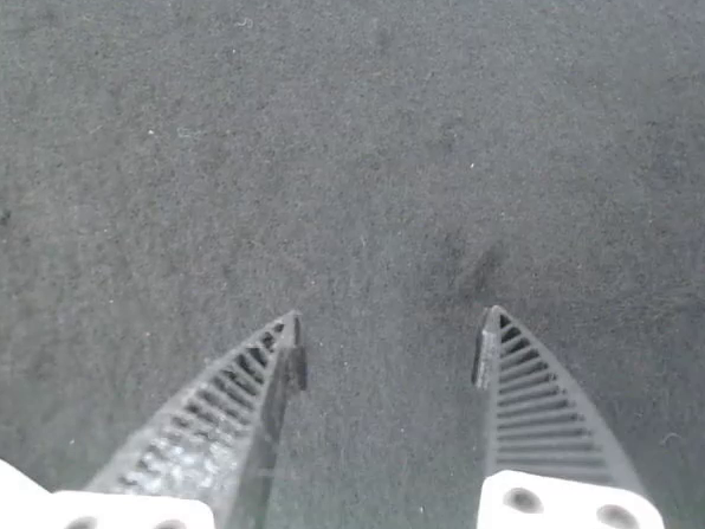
pixel x=534, y=31 camera distance: 19.6 centimetres
estimated 3D distance, pixel x=360, y=350 to pixel x=534, y=31: 13.2 centimetres
depth to pixel x=428, y=418: 16.8 centimetres
pixel x=681, y=336-to-pixel x=185, y=225 depth gap: 3.2 centimetres
